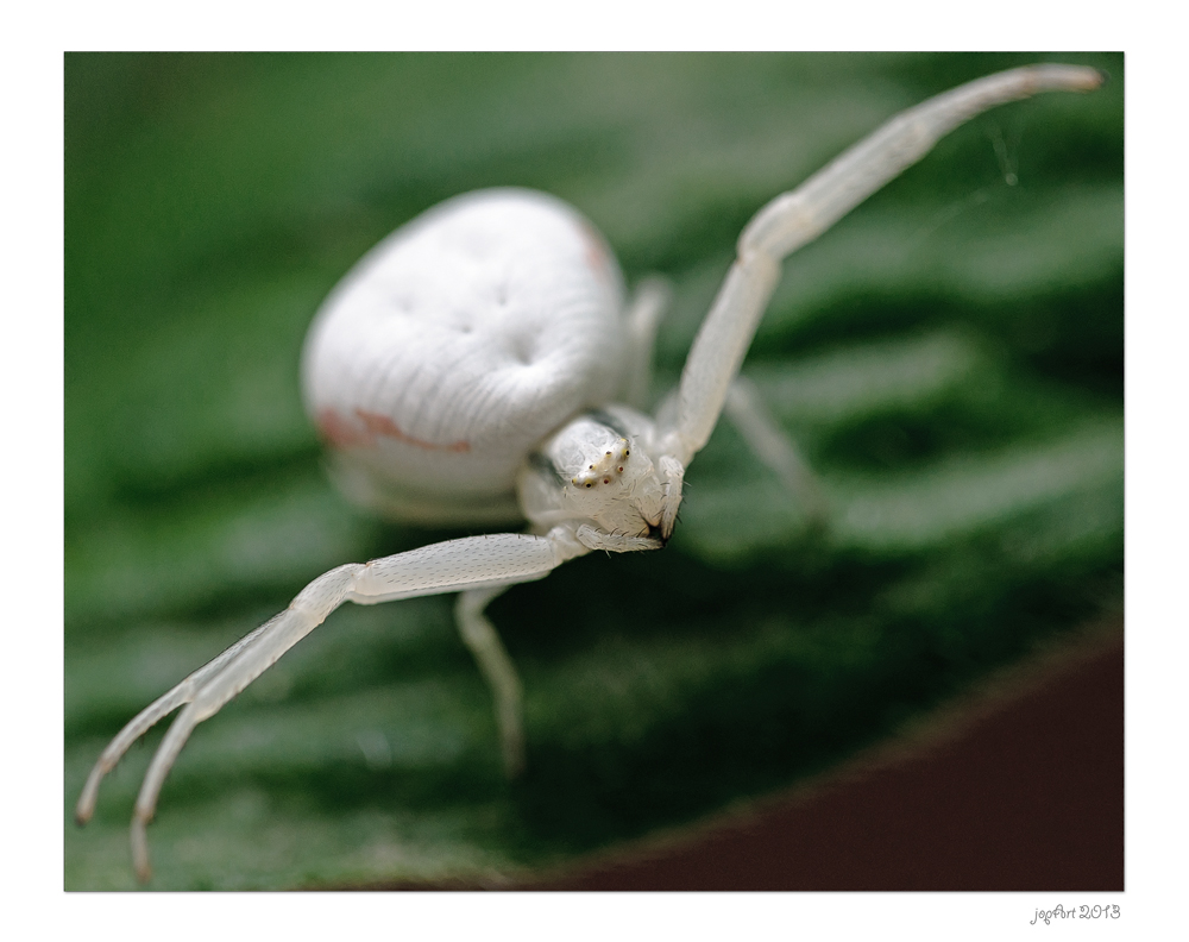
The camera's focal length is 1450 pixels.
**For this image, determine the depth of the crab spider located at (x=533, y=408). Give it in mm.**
26 mm or so.

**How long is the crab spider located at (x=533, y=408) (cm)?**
Approximately 2.3 cm.

